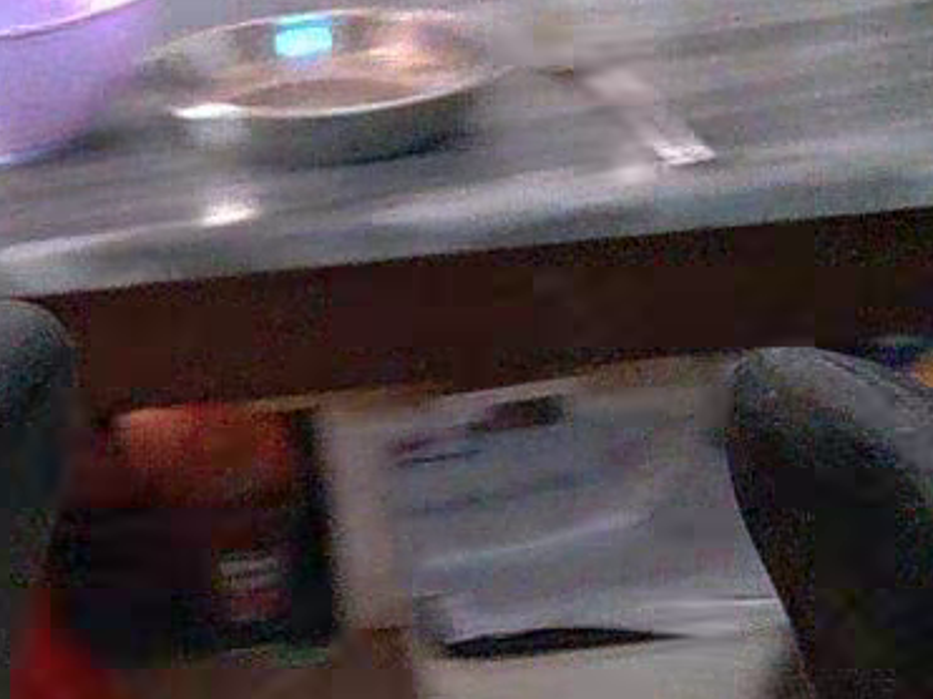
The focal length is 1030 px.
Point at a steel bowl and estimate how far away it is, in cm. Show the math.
Location: (340, 86)
Edge pixels: (154, 86), (484, 86)
Span in pixels = 484 - 154 = 330 px
True span: about 13.8 cm
Distance from the camera = focal length * true span / span in pixels = 1030 * 13.8 / 330 = 43.1 cm
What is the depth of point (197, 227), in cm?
36.6
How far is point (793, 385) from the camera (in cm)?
9.3
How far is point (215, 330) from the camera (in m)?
0.375
